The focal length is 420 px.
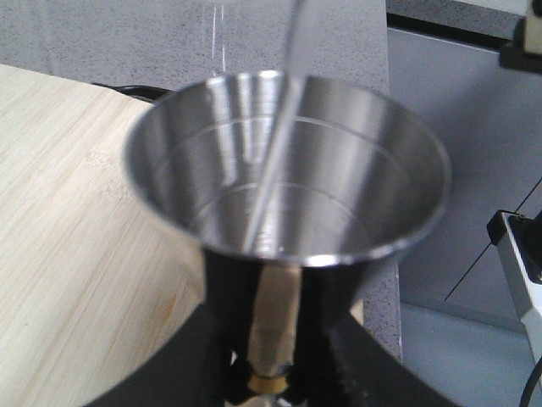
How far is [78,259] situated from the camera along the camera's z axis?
189 mm

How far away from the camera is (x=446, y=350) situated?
3.644 feet

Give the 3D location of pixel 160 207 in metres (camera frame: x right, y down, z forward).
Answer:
(-0.021, 0.004, 0.079)

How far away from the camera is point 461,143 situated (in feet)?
2.62

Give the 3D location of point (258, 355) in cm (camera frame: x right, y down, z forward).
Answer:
(-0.2, 3.2, 7.9)

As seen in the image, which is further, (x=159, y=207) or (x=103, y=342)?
(x=103, y=342)

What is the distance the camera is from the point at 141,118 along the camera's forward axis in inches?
2.84

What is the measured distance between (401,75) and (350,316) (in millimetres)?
717

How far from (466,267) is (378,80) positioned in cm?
77.5

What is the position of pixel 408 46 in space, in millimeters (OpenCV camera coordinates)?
(229, -235, 704)

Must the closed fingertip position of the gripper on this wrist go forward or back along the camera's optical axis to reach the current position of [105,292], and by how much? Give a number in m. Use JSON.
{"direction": "forward", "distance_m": 0.062}

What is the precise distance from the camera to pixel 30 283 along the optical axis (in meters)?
0.18

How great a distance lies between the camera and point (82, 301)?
174 millimetres

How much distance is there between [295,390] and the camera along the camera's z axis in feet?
0.32

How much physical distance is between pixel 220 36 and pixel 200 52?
45 mm

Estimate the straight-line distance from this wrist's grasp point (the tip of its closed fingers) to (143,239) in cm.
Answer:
10.5

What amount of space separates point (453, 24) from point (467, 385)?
0.87 meters

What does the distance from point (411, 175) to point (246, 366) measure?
5.0 cm

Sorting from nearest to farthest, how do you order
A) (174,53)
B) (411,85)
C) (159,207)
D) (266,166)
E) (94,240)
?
(159,207)
(266,166)
(94,240)
(174,53)
(411,85)

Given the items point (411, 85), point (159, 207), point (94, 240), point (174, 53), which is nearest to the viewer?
point (159, 207)

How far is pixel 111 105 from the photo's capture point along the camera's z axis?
0.27 meters

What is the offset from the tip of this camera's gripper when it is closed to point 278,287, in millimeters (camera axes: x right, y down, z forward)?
(1, -20, -62)

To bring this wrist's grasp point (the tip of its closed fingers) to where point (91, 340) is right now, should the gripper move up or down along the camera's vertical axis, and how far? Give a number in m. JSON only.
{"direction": "down", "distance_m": 0.026}

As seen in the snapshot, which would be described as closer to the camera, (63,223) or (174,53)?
(63,223)

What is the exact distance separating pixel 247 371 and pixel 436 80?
2.431 ft

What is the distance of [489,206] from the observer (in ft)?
2.90

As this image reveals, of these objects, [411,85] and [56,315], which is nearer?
[56,315]
